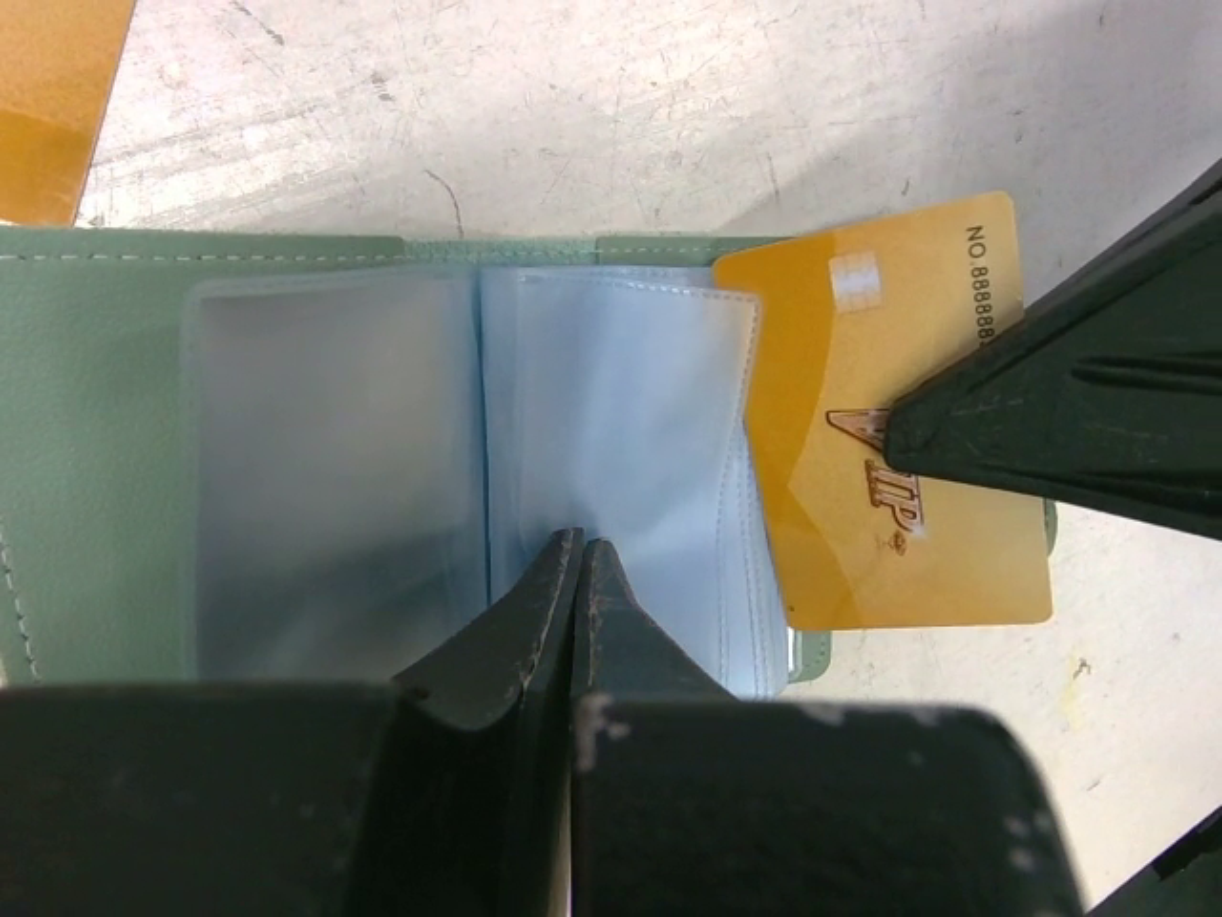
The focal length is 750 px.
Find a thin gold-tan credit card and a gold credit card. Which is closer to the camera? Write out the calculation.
Thin gold-tan credit card: pixel (62, 46), depth ≈ 10.8 cm
Gold credit card: pixel (875, 304), depth ≈ 14.1 cm
Depths: 10.8 < 14.1
Closer: thin gold-tan credit card
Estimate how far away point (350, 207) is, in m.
0.127
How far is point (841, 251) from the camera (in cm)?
14.0
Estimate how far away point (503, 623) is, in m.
0.097
